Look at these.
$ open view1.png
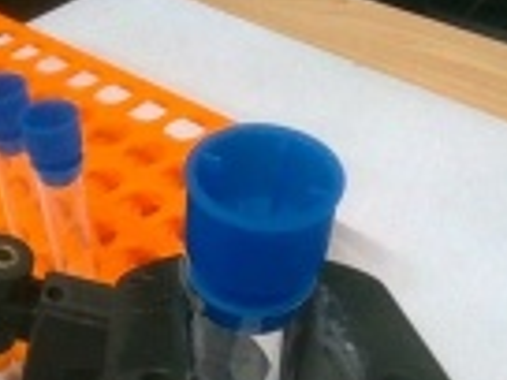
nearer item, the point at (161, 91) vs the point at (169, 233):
point at (169, 233)
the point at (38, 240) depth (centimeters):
24.3
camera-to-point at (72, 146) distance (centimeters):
21.3
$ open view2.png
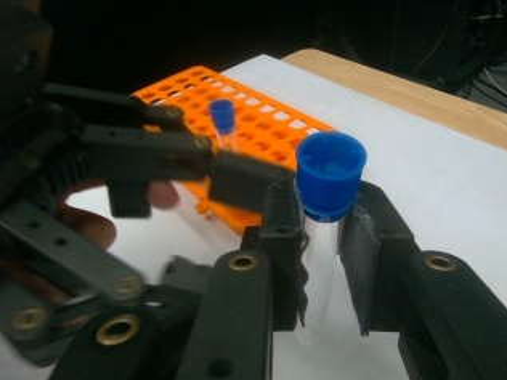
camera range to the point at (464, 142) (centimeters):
33.5
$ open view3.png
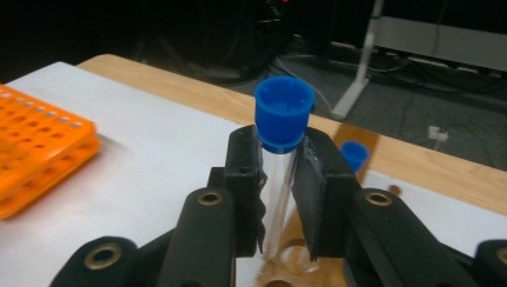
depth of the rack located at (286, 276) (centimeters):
16.5
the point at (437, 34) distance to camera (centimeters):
138.3
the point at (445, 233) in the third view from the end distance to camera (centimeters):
34.5
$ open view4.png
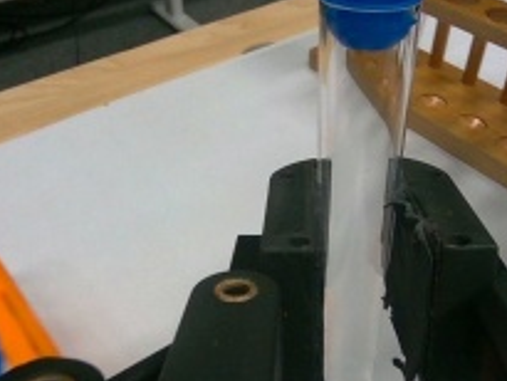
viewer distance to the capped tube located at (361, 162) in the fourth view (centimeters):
7.1
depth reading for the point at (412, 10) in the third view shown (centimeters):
155.7
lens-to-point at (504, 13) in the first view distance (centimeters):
157.5
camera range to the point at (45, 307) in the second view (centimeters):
9.4
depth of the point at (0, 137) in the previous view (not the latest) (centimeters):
31.3
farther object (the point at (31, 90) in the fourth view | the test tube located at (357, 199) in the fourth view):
point at (31, 90) in the fourth view
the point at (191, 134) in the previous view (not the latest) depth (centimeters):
39.2
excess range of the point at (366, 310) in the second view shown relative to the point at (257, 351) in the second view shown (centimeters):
3.2
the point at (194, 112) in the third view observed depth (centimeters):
42.9
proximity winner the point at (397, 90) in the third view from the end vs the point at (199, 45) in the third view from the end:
point at (397, 90) in the third view from the end
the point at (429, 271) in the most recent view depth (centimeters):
7.4
